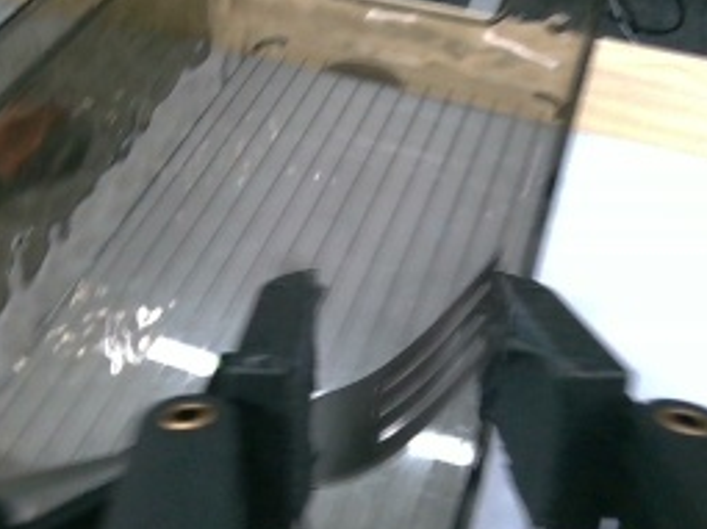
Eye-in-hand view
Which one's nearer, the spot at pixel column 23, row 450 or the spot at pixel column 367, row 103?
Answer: The spot at pixel column 23, row 450
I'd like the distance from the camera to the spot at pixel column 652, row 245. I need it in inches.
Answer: 8.8 inches
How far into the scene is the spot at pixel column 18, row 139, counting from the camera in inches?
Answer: 7.1 inches
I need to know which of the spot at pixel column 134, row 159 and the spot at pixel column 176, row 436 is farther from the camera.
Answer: The spot at pixel column 134, row 159
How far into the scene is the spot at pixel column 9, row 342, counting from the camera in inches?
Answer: 7.8 inches
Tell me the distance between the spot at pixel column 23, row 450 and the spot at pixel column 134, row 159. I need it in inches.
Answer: 4.4 inches
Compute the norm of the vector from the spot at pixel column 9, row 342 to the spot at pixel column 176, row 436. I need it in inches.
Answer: 6.5 inches
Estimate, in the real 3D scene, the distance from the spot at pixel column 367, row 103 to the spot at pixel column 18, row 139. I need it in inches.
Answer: 5.7 inches
